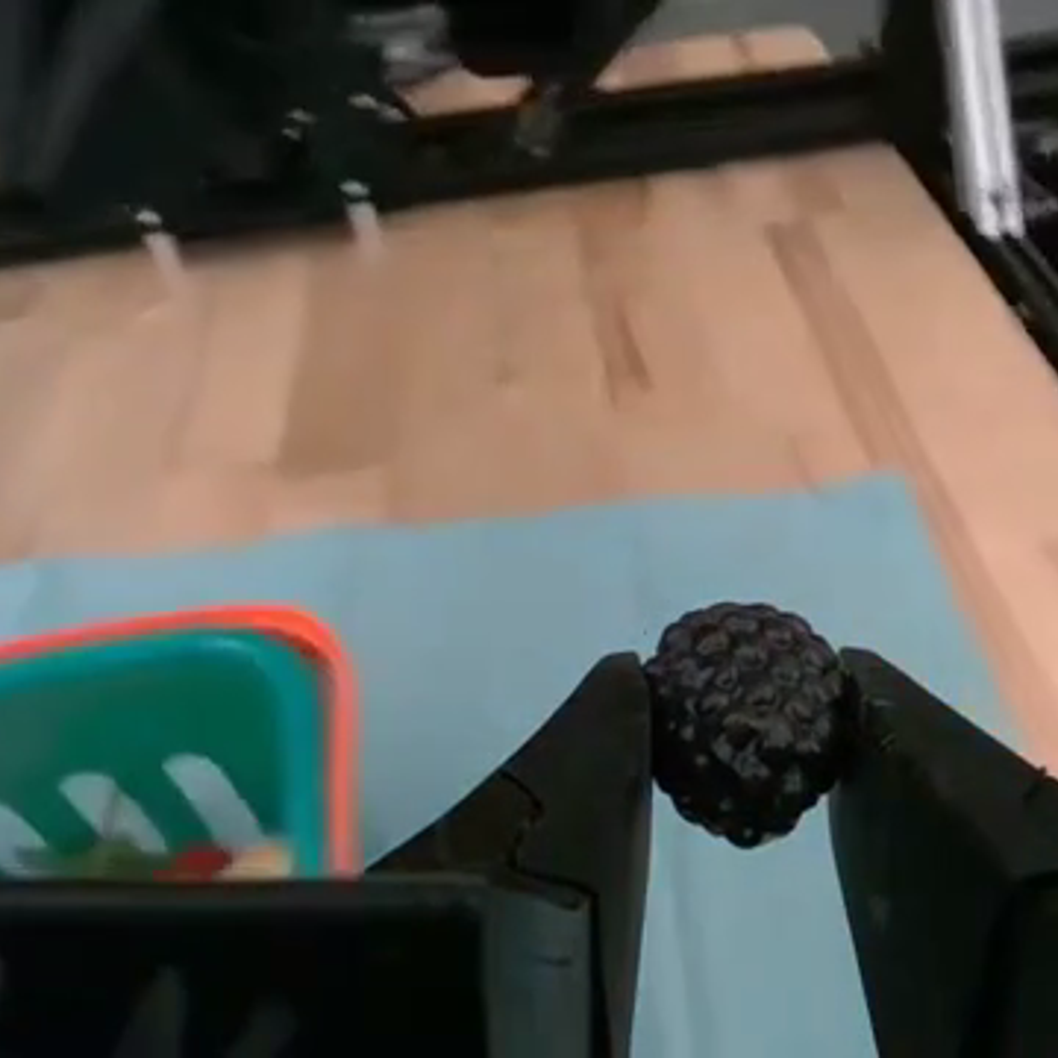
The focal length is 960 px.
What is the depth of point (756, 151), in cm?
54.9
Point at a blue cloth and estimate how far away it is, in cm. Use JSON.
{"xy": [480, 606], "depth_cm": 33.9}
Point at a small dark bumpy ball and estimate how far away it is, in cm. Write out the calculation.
Location: (747, 680)
Edge pixels: (743, 605), (758, 843)
Size in pixels = sqrt((758 - 743)**2 + (843 - 605)**2) = 238 px
True size ~ 2.5 cm
Distance from the camera = focal length * true size / size in pixels = 960 * 2.5 / 238 = 10.1 cm
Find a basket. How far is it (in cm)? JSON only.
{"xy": [154, 730], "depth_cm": 23.8}
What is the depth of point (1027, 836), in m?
0.065
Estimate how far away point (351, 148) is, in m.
0.526
